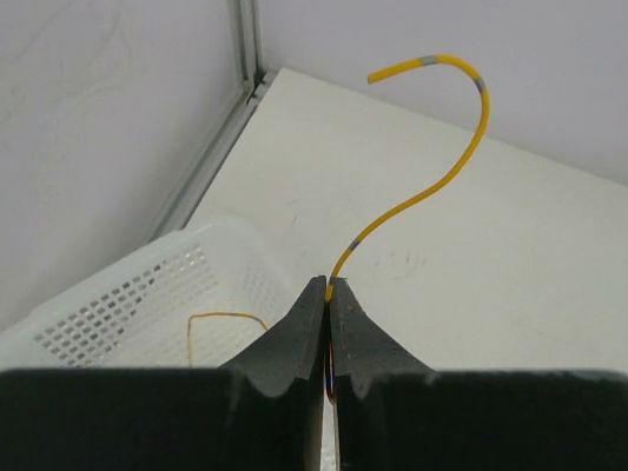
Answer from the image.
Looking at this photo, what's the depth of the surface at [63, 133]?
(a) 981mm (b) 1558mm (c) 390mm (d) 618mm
c
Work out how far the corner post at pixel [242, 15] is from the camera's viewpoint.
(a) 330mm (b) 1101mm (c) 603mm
c
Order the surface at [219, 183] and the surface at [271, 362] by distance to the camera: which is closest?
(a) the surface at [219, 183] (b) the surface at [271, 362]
b
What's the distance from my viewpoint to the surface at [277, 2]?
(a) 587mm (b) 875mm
a
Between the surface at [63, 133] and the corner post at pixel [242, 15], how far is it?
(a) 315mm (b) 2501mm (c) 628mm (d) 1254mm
a
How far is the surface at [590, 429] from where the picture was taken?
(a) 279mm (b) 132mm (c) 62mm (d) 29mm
d
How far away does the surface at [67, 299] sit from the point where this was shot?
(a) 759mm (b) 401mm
b
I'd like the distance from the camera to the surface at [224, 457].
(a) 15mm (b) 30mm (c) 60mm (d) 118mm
b
